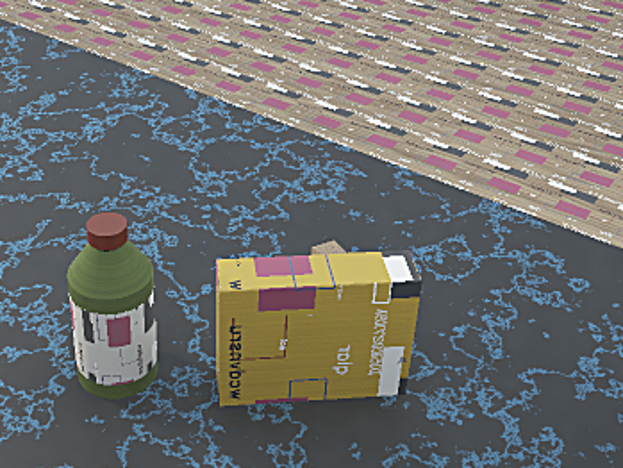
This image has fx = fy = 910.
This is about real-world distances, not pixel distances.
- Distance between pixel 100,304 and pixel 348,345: 18.9cm
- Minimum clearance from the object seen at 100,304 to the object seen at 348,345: 4.8cm
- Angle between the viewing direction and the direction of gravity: 54 deg
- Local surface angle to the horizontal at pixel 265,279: 1 deg
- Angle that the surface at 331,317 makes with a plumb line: 0 deg
